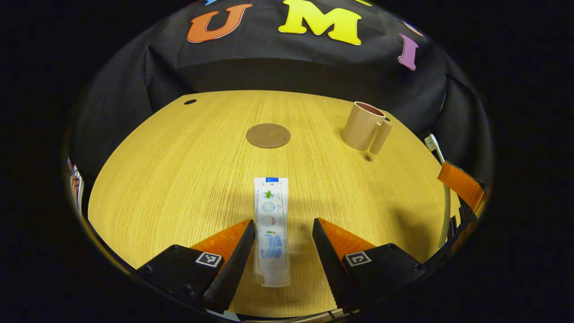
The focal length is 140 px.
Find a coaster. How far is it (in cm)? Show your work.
Pixel: (268, 135)
Edges: (245, 135), (290, 135)
Span in the image = 290 - 245 = 45 px
True span ≈ 9.6 cm
Depth = focal length · true span / span in the image = 140 · 9.6 / 45 = 29.9 cm
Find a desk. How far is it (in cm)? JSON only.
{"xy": [179, 179], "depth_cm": 19.1}
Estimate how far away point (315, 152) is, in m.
0.28
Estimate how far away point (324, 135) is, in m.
0.33
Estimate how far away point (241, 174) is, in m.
0.22
